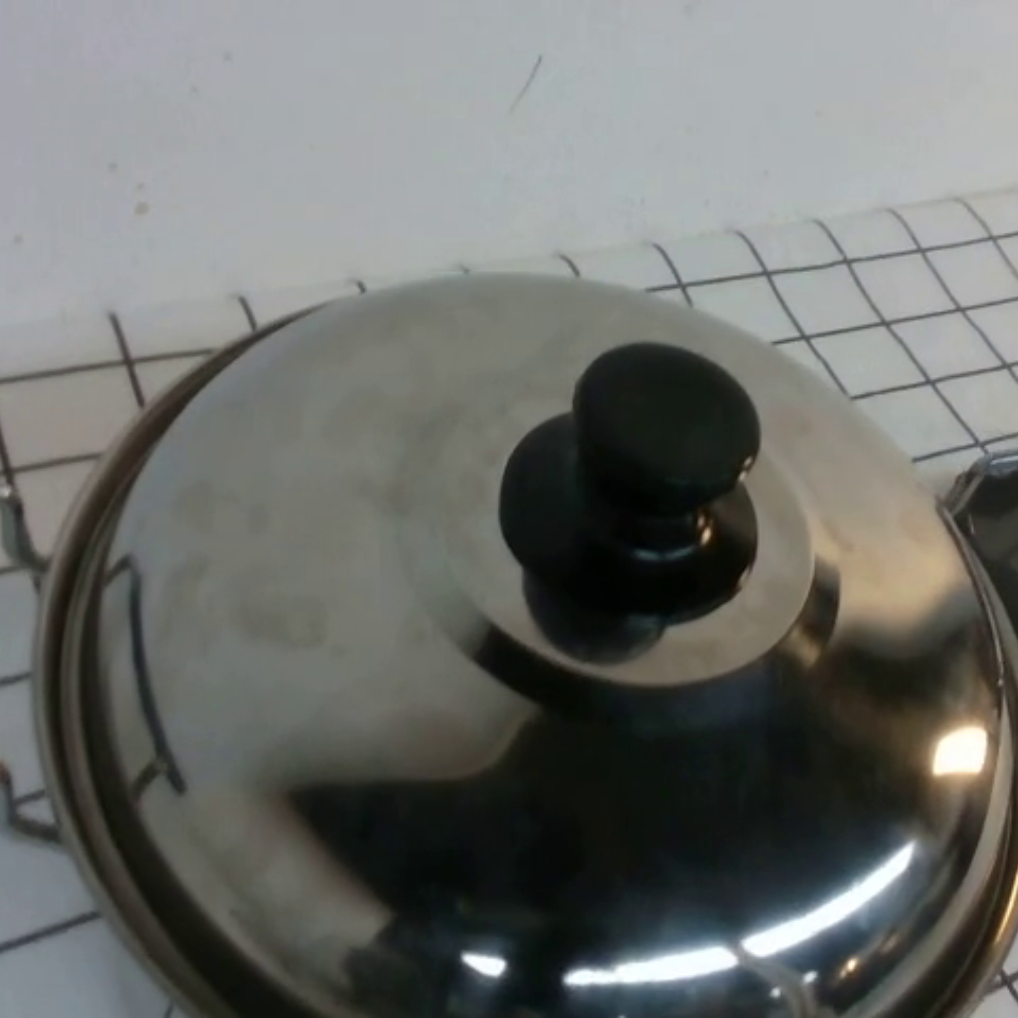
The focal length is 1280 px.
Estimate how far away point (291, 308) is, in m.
0.545
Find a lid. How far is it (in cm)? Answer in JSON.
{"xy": [548, 647], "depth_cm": 25.8}
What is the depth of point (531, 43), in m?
0.498
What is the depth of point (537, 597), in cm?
26.4
